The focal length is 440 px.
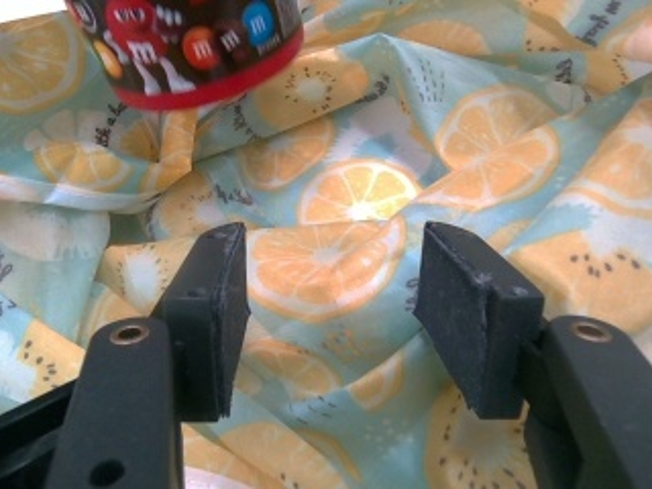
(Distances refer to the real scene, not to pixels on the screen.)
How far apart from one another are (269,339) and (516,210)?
0.081 metres

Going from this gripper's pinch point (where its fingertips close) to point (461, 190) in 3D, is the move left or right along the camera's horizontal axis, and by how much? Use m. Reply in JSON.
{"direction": "right", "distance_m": 0.037}

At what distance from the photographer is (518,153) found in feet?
0.459

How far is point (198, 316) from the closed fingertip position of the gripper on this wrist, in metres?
0.049

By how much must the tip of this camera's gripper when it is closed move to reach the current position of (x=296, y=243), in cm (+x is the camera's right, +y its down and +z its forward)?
(-1.4, -0.7, 3.3)

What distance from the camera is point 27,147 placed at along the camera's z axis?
0.149 metres

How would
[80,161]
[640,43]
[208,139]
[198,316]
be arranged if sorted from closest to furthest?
[198,316] < [640,43] < [80,161] < [208,139]

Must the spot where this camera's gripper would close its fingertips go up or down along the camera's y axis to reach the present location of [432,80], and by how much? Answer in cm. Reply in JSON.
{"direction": "up", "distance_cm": 6.6}

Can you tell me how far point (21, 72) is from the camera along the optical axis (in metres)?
0.148

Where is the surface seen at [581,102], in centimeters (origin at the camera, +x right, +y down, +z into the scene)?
(9.3, -5.2, 16.4)

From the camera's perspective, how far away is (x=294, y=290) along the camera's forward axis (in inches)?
5.17

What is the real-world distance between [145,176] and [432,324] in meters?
0.118

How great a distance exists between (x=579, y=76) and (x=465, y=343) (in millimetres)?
131

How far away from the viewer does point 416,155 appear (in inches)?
7.03

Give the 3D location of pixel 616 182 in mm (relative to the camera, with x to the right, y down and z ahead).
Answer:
(75, -16, 116)

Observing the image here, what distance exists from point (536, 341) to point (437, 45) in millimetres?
130

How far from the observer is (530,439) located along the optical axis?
73 mm

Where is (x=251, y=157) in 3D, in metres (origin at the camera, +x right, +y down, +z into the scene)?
(-0.033, -0.038, 0.194)

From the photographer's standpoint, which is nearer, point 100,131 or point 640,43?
point 640,43

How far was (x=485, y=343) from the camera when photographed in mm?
76

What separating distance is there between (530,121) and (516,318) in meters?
0.112

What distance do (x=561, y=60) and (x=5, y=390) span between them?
19.7cm

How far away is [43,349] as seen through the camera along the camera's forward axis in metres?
0.099

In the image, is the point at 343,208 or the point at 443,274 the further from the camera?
the point at 343,208

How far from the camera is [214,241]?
0.093m

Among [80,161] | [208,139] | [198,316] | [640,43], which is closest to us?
[198,316]
